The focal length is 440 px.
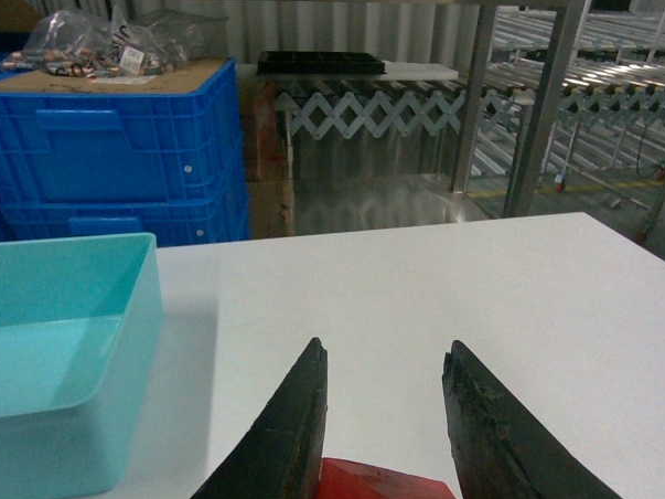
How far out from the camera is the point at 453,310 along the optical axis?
1.778 ft

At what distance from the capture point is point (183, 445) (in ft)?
1.208

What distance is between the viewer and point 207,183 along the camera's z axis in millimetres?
682

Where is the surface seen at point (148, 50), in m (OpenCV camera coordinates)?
(-0.331, -0.358, 0.805)

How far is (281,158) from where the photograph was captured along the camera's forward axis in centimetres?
125.5

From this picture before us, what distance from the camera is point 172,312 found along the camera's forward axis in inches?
20.42

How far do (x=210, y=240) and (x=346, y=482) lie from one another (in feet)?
2.206

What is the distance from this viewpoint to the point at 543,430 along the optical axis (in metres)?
0.071

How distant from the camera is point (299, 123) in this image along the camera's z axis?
155.9 cm

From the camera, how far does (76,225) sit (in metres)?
0.668

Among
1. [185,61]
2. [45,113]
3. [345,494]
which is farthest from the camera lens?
[185,61]

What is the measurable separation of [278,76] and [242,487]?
1668mm

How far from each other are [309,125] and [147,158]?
0.997m

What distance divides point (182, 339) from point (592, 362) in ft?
1.452

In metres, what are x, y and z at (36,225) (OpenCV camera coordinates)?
(-0.448, -0.036, 0.679)

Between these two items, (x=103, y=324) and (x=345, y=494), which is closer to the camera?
(x=345, y=494)

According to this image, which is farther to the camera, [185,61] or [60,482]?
[185,61]

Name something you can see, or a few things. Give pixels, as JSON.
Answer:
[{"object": "red block", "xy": [381, 490]}]
